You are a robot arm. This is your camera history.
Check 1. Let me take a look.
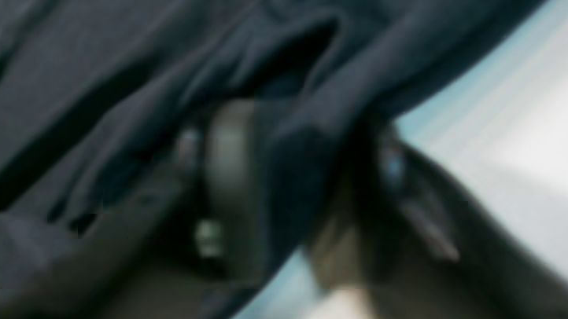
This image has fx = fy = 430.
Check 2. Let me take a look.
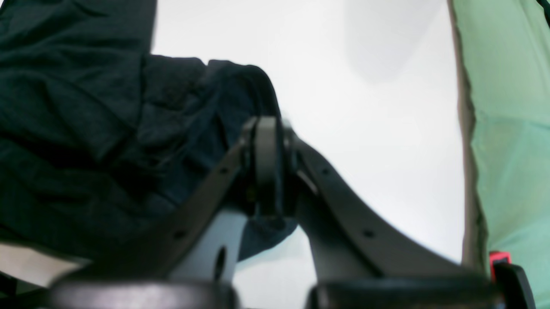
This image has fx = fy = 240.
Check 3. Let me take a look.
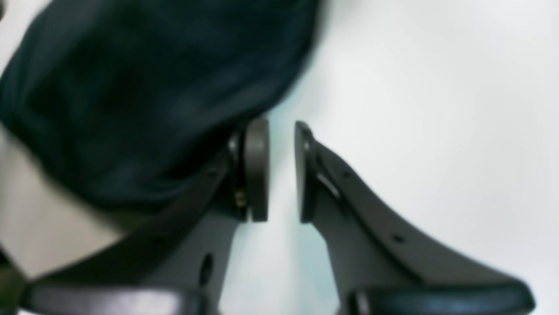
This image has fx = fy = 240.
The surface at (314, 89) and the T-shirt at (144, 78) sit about 0.115 m from each other.
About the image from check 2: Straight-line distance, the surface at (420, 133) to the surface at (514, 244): 0.151 m.
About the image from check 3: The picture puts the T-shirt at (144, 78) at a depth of 0.162 m.
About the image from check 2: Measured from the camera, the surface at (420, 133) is 0.255 m away.
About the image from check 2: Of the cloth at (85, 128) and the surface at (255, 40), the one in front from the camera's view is the cloth at (85, 128).
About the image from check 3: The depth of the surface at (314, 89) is 0.155 m.
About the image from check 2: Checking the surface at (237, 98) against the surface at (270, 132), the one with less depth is the surface at (270, 132).
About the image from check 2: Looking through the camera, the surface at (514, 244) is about 0.243 m away.
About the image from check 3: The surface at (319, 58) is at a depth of 0.157 m.
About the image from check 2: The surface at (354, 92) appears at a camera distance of 0.251 m.
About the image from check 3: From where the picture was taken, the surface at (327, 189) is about 0.081 m away.
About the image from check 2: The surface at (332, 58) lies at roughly 0.256 m from the camera.
